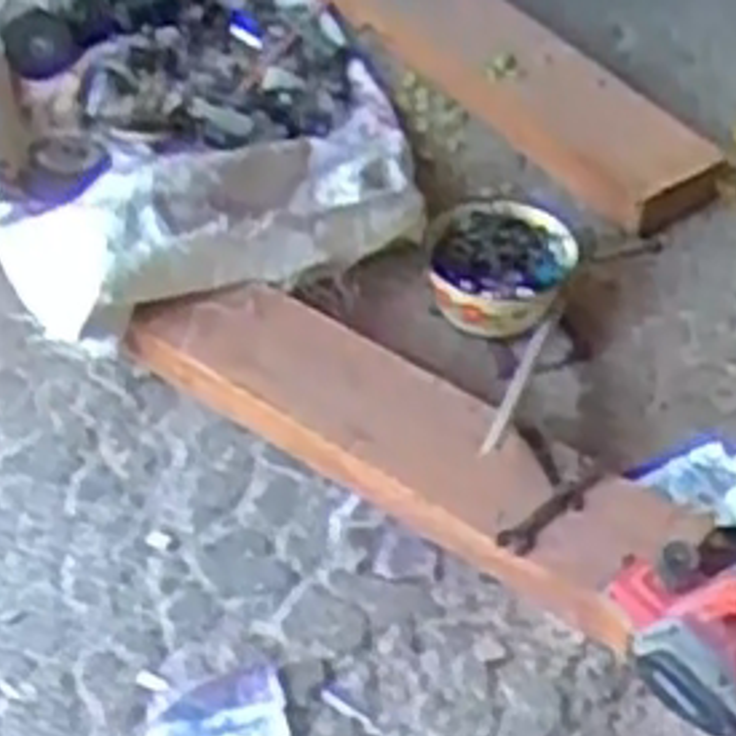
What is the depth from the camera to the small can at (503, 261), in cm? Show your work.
Opposite edges: (425, 264), (579, 264)
Real size across the view ≈ 18.6 cm
Size in the image = 579 - 425 = 154 px
Focal length ≈ 1610 px
Distance = focal length · real size / size in the image = 1610 · 18.6 / 154 = 194.5 cm
